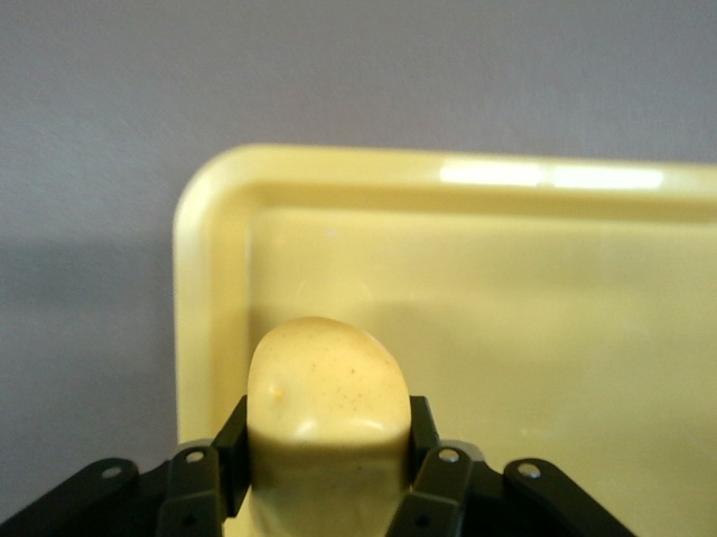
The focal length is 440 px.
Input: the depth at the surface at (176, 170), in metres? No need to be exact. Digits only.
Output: 0.20
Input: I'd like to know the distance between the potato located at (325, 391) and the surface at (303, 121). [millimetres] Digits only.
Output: 124
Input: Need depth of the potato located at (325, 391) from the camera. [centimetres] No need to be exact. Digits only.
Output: 14
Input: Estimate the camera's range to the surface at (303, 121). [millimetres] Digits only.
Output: 199
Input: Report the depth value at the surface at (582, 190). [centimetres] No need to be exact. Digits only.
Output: 19
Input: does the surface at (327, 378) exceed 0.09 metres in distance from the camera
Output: Yes.
